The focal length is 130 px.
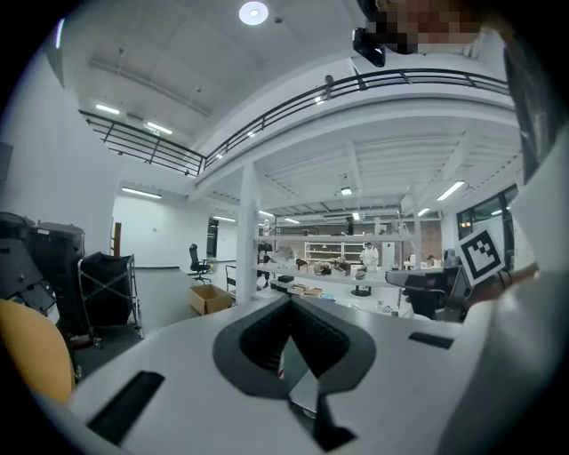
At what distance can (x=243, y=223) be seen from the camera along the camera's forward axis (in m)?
1.93

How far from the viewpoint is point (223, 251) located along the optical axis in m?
6.26

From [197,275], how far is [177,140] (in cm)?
653.1

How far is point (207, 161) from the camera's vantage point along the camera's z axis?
3.57 meters

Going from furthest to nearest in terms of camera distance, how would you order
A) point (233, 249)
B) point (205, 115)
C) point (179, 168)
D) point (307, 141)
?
1. point (233, 249)
2. point (205, 115)
3. point (179, 168)
4. point (307, 141)

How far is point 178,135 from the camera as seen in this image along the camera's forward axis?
4.53 m

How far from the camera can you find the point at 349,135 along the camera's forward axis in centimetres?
131.5

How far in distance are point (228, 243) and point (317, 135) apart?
20.880ft

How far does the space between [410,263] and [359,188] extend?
10.321 feet

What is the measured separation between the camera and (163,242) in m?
3.50

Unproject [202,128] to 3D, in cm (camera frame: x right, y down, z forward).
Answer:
(-375.7, -444.4, 448.7)

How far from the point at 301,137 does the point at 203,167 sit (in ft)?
12.23

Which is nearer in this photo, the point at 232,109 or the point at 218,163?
the point at 218,163

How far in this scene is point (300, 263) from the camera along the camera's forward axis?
5.522 ft

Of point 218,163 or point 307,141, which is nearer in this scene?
point 307,141

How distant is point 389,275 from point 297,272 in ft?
4.48

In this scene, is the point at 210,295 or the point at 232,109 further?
the point at 232,109

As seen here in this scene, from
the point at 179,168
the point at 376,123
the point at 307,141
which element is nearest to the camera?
the point at 376,123

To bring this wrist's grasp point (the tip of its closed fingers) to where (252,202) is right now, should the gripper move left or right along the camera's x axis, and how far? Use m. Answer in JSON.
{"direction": "left", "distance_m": 0.546}

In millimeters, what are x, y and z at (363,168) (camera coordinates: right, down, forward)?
(1499, -1208, 2327)

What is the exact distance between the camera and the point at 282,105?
6.628 ft

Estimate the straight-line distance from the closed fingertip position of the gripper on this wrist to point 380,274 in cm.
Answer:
159.3

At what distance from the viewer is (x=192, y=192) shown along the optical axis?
345.1cm

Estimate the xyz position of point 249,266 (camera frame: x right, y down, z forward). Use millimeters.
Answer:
(-554, 540, 1866)

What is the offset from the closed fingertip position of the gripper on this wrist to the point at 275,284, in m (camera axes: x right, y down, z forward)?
(-0.206, 0.838, 1.928)

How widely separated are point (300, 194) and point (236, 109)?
320.7 cm

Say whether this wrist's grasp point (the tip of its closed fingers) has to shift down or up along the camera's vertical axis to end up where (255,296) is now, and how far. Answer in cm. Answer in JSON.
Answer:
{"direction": "down", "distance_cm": 91.8}
